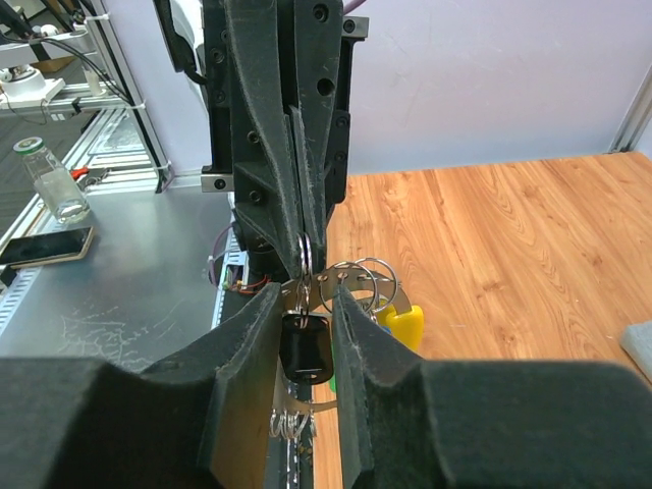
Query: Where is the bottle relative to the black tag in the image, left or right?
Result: left
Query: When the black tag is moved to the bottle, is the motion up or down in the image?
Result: up
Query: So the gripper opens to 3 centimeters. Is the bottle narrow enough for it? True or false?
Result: false
